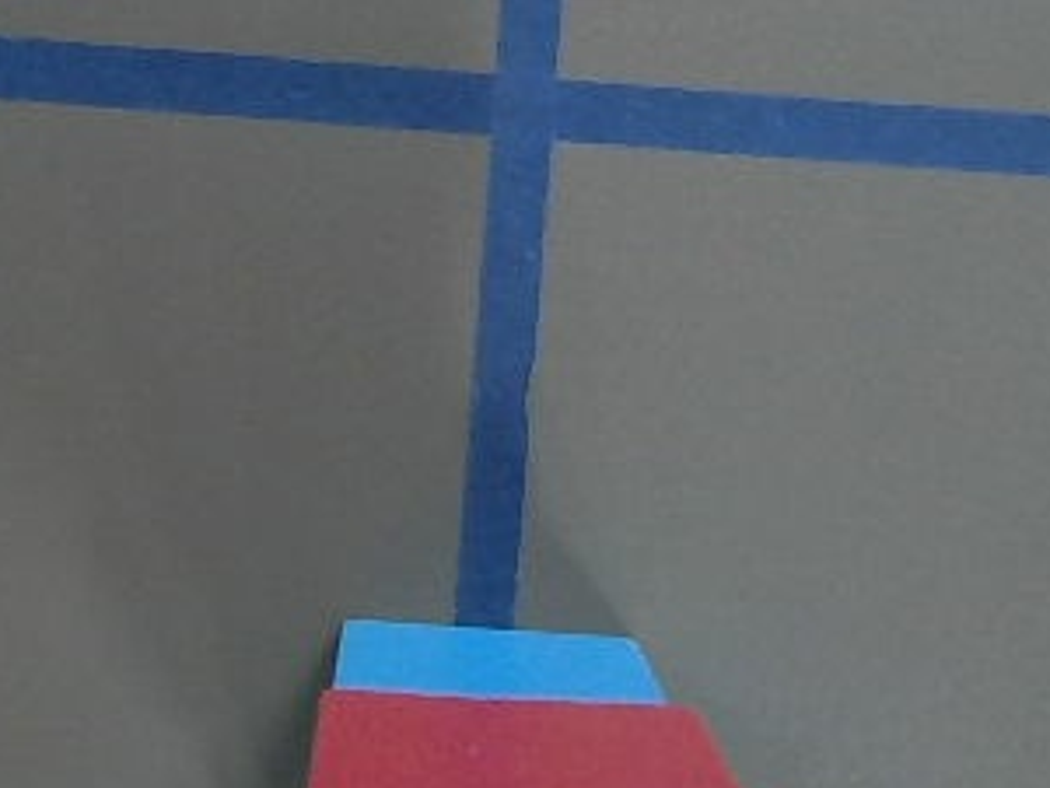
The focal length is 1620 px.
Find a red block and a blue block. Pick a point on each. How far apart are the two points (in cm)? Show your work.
Red block: pixel (400, 761), depth ≈ 19.7 cm
Blue block: pixel (470, 663), depth ≈ 24.9 cm
Gap across the image ≈ 0.9 cm
Depth gap = 24.9 − 19.7 = 5.2 cm
Distance = √(gap across the image² + depth gap²) = √(0.9² + 5.2²) = 5.3 cm
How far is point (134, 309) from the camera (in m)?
0.264
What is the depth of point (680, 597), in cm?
26.7
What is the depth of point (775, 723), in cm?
26.8
